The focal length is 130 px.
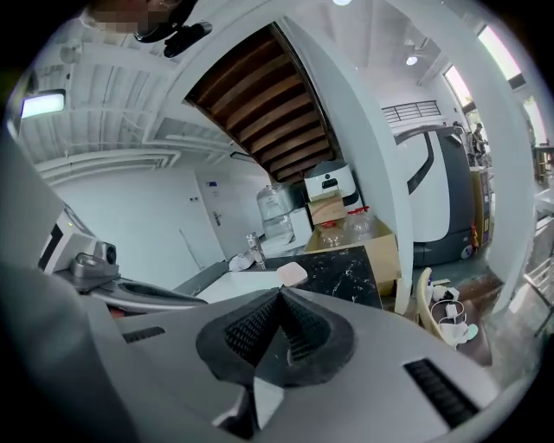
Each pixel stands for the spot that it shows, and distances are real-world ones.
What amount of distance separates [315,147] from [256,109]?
1.13m

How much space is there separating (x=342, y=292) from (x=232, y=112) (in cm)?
221.0

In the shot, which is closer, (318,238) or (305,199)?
(318,238)

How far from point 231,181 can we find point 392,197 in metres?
3.53

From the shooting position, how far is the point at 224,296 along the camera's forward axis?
1.542 ft

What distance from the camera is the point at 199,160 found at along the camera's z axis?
2574 mm

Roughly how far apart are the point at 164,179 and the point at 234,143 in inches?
67.99

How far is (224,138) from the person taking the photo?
2.44 metres

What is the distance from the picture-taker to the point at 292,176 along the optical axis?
2.66 meters

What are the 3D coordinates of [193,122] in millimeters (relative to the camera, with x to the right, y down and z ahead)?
(-1244, -1455, 1396)

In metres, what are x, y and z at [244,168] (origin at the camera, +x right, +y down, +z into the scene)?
(-1.121, -1.745, 3.877)

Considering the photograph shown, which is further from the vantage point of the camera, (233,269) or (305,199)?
(305,199)

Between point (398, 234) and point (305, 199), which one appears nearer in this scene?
point (398, 234)

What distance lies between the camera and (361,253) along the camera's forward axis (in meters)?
0.44

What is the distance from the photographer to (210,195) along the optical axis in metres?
2.73

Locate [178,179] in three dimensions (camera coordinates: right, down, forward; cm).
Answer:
(-199.6, -86.6, 213.0)

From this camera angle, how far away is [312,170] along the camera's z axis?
53.66 inches

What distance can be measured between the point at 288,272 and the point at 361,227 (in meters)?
0.81

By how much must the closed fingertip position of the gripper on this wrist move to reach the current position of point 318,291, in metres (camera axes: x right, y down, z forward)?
(0.119, 0.143, 0.237)

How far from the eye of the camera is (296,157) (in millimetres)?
2198

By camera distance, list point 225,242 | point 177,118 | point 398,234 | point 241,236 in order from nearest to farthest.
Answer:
1. point 398,234
2. point 177,118
3. point 225,242
4. point 241,236

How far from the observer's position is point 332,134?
78.43 inches

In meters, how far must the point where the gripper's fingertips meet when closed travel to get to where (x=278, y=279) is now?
0.42

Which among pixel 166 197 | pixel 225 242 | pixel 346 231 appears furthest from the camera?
pixel 225 242

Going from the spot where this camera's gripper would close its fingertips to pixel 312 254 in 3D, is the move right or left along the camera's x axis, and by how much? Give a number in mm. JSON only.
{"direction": "right", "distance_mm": 159}

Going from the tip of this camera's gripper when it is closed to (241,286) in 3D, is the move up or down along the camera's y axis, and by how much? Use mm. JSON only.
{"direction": "down", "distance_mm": 219}

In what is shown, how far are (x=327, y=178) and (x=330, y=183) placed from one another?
6.0cm
